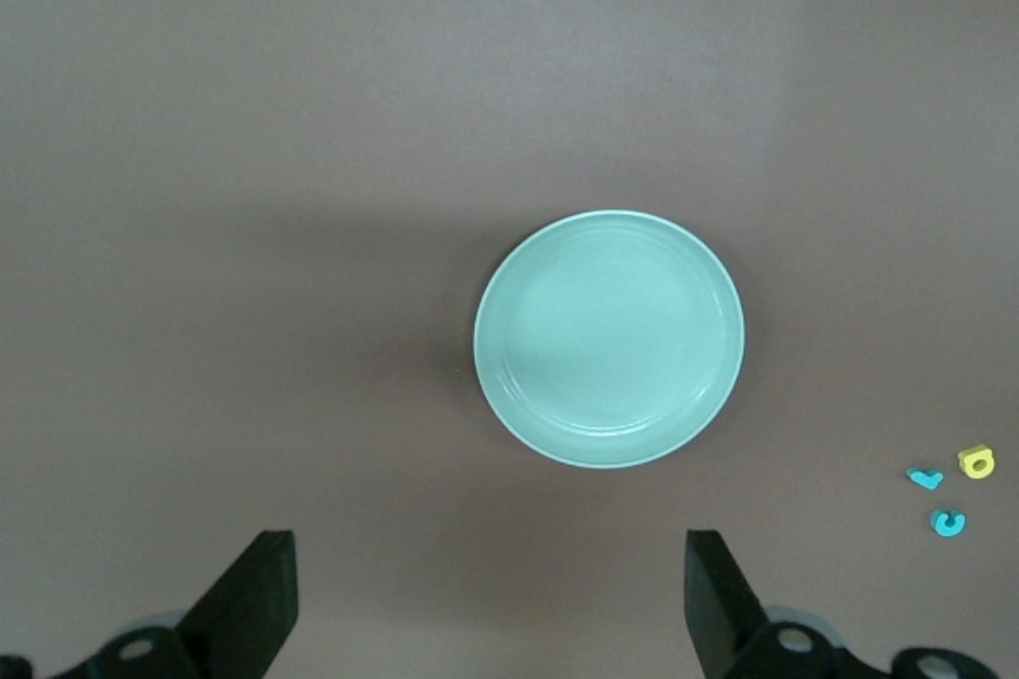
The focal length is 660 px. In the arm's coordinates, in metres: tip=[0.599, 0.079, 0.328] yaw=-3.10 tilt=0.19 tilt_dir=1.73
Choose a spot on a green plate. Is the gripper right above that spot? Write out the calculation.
Green plate: pixel (609, 342)
Spot straight below the gripper: (509, 264)
Gap right in the image: about 0.074 m
Gap up in the image: about -0.066 m
Image right, in the arm's axes = (cos(yaw), sin(yaw)) = (cos(-3.10), sin(-3.10)) = (-0.999, -0.042)
Image up, in the arm's axes = (-sin(yaw), cos(yaw)) = (0.042, -0.999)
Move = gap right * image right + gap up * image up = 0.074 * (-0.999, -0.042) + (-0.066) * (0.042, -0.999) = (-0.077, 0.063) m
Goal = tip + move = (0.599, 0.079) + (-0.077, 0.063) = (0.522, 0.142) m
Distance to move = sqrt((-0.077)^2 + 0.063^2) = 0.099 m
Lined up (within 0.02 m)? 0.099 >= 0.02, so no
